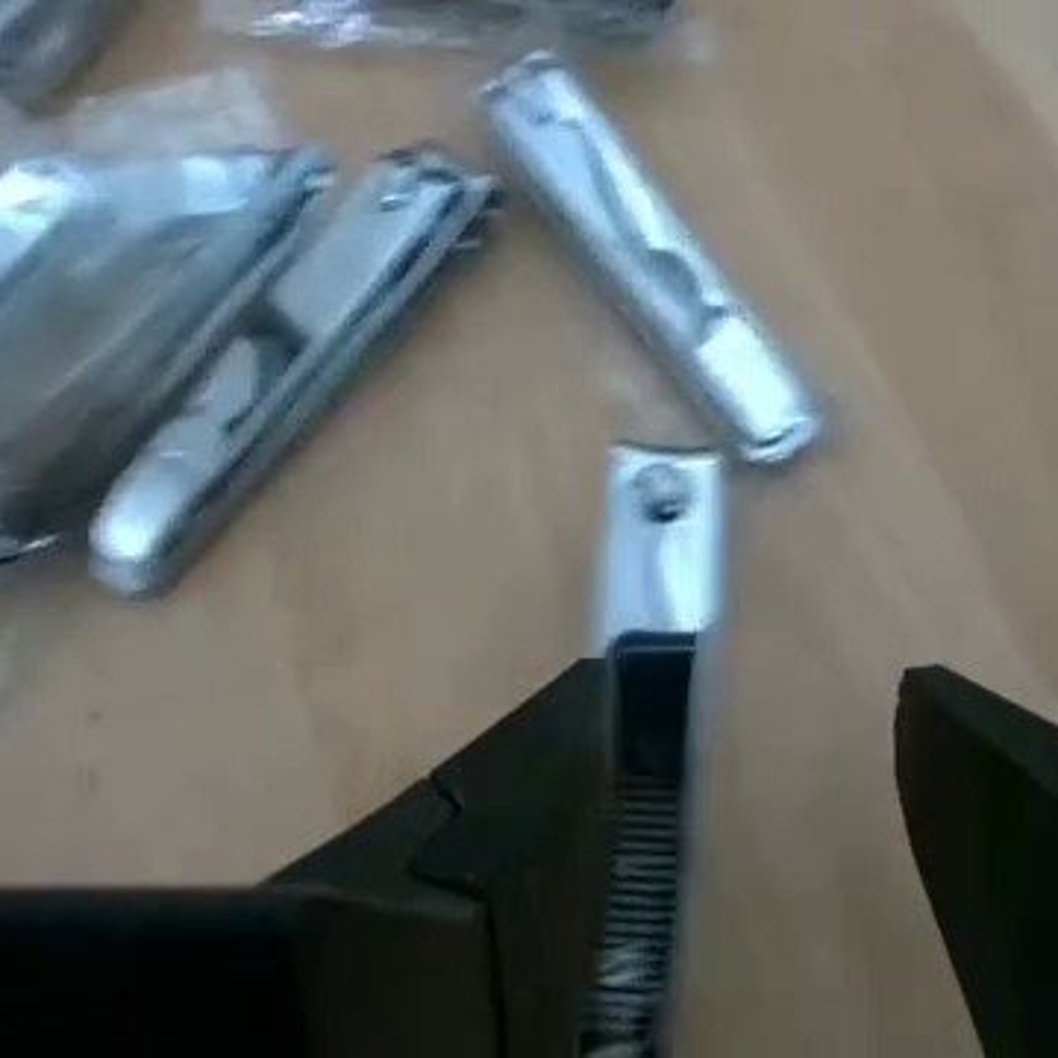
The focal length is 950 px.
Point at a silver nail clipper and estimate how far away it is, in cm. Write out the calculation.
Location: (589, 186)
Opposite edges: (610, 294), (689, 233)
Span in the image = √((689 - 610)² + (294 - 233)²) = 100 px
Physical span ≈ 1.6 cm
Distance = focal length × physical span / span in the image = 950 × 1.6 / 100 = 15.2 cm
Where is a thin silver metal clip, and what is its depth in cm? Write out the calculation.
Location: (412, 210)
Opposite edges: (94, 570), (461, 164)
Span in the image = √((461 - 94)² + (570 - 164)²) = 547 px
Physical span ≈ 8.1 cm
Distance = focal length × physical span / span in the image = 950 × 8.1 / 547 = 14.1 cm
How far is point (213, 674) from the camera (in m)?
0.127
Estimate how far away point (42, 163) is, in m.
0.151
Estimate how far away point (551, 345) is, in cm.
14.7
